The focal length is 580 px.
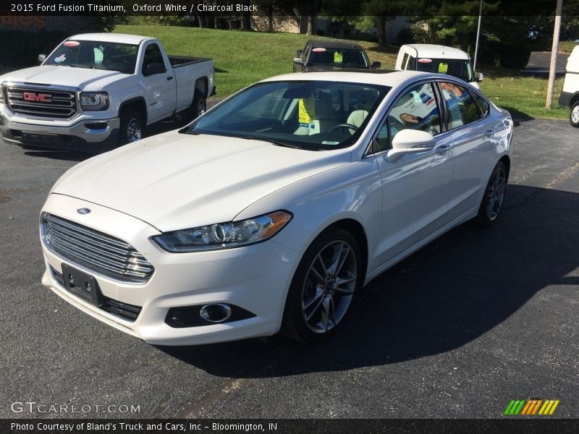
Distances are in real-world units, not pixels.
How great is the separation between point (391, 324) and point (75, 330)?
2.14 meters

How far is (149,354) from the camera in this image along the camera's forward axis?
142 inches

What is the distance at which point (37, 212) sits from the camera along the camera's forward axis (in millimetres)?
6227

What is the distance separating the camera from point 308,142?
4098 millimetres

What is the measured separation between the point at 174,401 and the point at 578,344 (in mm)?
2653

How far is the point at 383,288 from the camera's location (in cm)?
462

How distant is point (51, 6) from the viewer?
816 inches

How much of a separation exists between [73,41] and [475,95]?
283 inches

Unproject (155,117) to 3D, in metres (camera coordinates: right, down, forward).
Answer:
(-2.32, -1.73, 10.05)

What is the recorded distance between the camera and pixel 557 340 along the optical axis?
3910 mm

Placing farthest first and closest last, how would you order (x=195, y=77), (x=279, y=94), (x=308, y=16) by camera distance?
(x=308, y=16), (x=195, y=77), (x=279, y=94)

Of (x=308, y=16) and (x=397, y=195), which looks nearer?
(x=397, y=195)

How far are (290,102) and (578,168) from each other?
22.4 ft

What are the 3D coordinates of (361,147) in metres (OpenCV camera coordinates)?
(0.49, -0.48, 3.96)

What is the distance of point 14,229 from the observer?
5.70 m

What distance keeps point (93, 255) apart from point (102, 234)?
0.17 m

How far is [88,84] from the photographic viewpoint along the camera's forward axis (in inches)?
335

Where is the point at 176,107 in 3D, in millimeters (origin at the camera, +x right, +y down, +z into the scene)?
(-2098, -2044, 10789)

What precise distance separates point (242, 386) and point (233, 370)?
18cm

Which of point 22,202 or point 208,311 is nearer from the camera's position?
point 208,311

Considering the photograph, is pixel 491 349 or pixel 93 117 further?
pixel 93 117

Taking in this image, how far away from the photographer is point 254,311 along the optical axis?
10.4 ft

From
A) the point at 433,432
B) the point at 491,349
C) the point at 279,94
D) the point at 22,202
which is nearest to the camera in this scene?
the point at 433,432
